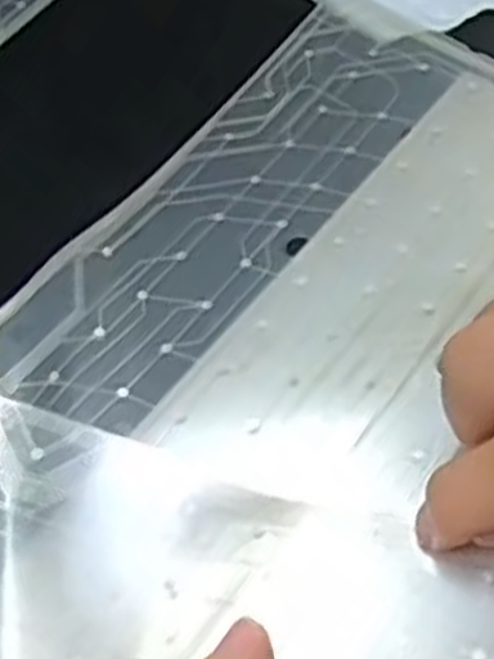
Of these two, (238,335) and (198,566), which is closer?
(198,566)

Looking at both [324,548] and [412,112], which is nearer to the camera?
[324,548]

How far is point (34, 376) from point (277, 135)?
116mm

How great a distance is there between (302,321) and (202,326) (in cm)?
3.0

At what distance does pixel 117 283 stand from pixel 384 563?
0.117 metres

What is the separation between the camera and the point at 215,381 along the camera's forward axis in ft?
0.960

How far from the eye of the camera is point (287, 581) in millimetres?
262

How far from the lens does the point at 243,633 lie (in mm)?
246

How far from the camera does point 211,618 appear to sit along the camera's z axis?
0.258 metres

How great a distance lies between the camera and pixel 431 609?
0.254 metres

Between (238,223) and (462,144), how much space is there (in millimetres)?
79

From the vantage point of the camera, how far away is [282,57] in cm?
35.7

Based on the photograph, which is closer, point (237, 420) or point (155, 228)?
point (237, 420)

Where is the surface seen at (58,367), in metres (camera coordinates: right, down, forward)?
(-0.055, 0.011, 0.297)

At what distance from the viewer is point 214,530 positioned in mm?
270

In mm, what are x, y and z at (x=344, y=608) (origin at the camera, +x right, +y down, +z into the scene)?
(24, 69, 257)

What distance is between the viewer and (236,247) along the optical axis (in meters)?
0.318

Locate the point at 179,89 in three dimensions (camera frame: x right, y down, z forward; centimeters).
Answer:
(-2.6, -9.1, 37.2)

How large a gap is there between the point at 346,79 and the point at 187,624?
192 mm

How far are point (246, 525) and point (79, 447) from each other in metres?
0.050

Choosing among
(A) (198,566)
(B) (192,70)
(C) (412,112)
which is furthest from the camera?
(B) (192,70)

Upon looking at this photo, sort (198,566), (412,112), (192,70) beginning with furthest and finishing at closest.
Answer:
(192,70) → (412,112) → (198,566)

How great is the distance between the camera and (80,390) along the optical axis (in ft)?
0.964
